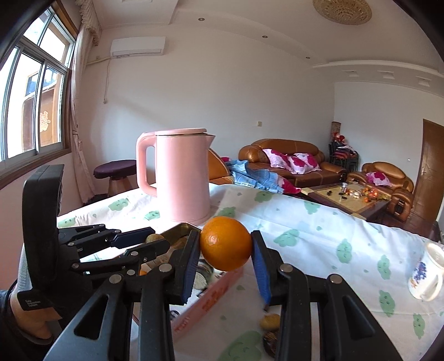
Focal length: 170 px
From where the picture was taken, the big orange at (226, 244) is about 4 in away.
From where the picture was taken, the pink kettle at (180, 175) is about 15 in away.
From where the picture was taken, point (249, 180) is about 56 in away.
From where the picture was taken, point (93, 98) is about 63 in away.
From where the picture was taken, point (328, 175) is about 103 in away.
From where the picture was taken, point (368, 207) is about 50 in away.
